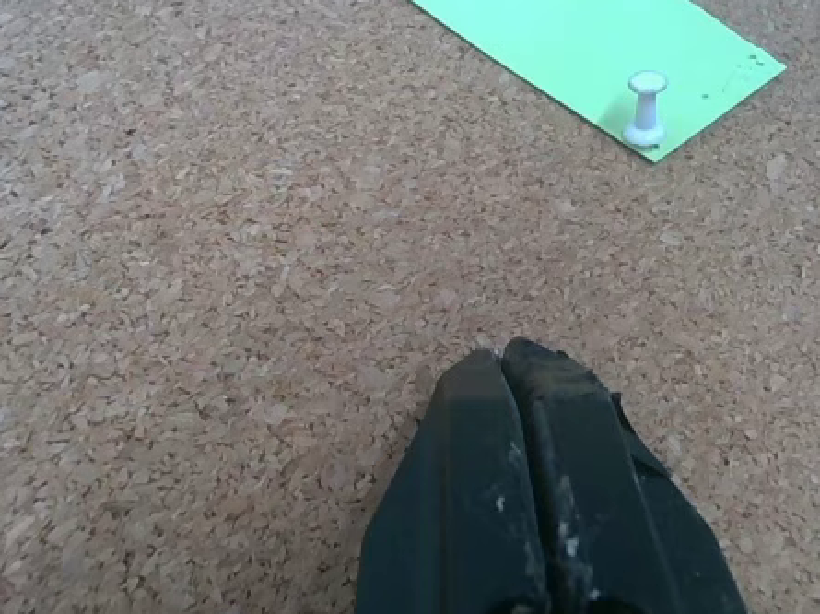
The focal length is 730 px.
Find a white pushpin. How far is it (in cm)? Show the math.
Position in the image: (644, 131)
Opposite edges: (643, 146), (646, 71)
Apparent span = √((646 − 643)² + (146 − 71)²) = 75 px
Physical span ≈ 1.4 cm
Depth = focal length × physical span ÷ apparent span = 730 × 1.4 ÷ 75 = 13.6 cm
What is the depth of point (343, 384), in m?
0.10
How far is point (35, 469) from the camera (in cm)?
9.1
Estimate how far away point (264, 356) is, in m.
0.10
